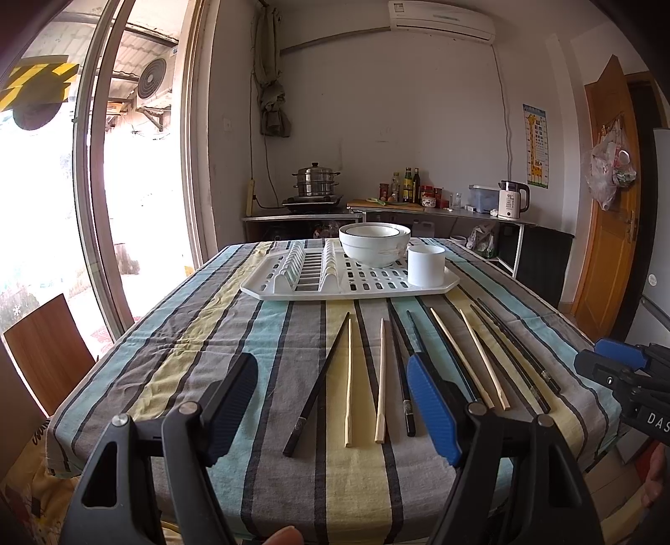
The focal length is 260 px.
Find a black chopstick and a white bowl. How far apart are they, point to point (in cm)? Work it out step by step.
Black chopstick: at (313, 396), depth ≈ 22.6 cm
White bowl: at (373, 245), depth ≈ 48.0 cm
Difference across the image ≈ 20.7 cm
Depth difference = 48.0 − 22.6 = 25.4 cm
Distance = √(difference across the image² + depth difference²) = √(20.7² + 25.4²) = 32.8 cm
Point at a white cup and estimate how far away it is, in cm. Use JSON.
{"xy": [424, 260], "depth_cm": 40.3}
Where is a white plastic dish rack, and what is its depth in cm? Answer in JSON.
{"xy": [289, 282], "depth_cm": 44.7}
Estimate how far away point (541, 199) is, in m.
1.461
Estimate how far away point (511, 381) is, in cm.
21.7
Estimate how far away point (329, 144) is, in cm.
166.4
